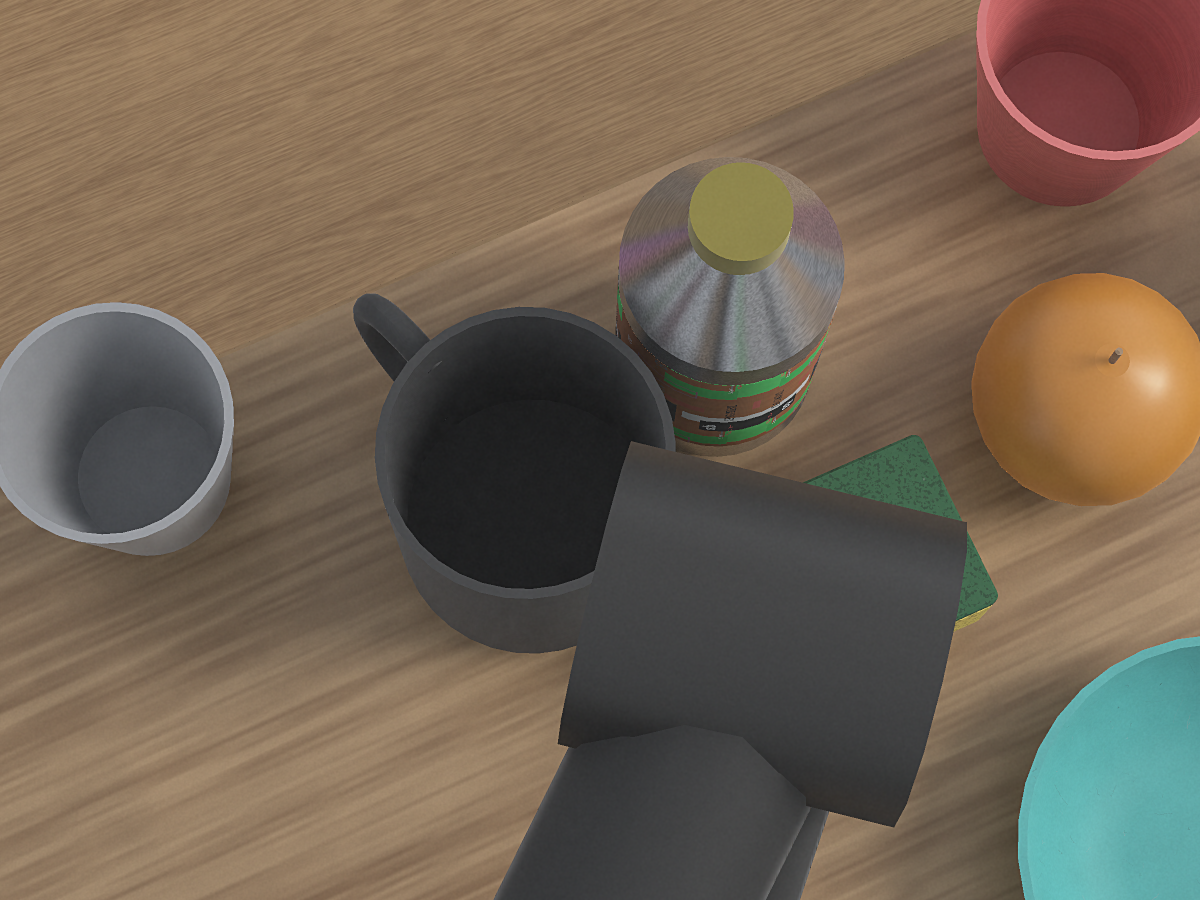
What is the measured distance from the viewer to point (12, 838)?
81.1cm

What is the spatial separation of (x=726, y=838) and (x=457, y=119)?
133.5 centimetres

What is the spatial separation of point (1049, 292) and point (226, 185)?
1006mm

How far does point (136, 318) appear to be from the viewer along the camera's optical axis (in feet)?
2.55

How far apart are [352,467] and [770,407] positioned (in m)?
0.15

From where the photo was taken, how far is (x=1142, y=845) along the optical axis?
2.656ft

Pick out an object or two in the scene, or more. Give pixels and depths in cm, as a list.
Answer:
- cup [116, 429]: 84.1 cm
- bottle [729, 298]: 72.1 cm

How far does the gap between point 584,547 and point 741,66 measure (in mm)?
956

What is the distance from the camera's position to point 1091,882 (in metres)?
0.80

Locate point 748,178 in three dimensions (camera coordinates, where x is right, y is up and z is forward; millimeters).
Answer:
(43, 78, 704)

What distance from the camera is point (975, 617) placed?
815 mm

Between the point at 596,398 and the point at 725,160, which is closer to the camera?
the point at 725,160

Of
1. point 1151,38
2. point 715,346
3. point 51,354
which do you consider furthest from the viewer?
point 1151,38

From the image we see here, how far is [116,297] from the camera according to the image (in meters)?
1.69

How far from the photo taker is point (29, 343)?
2.534ft

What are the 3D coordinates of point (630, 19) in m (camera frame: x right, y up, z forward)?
(0.022, 0.307, 1.740)

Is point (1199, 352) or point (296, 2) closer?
point (1199, 352)

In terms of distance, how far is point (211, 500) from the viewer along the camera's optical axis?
0.79 meters
